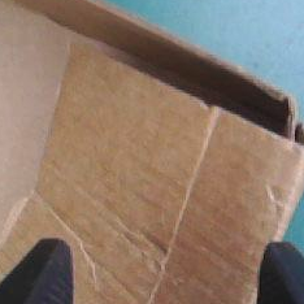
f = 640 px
**Is it more than 590 mm from the camera to the surface at (265, 72)? (yes/no)**
No

**how far apart the surface at (15, 21) and the surface at (92, 35)
Give it in mm.**
Approx. 39 mm

**Report the depth value at the surface at (15, 76). Give it in mm.**
Approx. 287 mm

**Which of the surface at (253, 266) and the surface at (34, 114) is at the front, depth-wise?**
The surface at (253, 266)

**What's the depth to the surface at (104, 42) (mm)?**
Approx. 274 mm

**i need the depth for the surface at (15, 21)
Give it in mm.**
Approx. 285 mm

**The surface at (92, 35) — depth (mm)?**
Approx. 273 mm

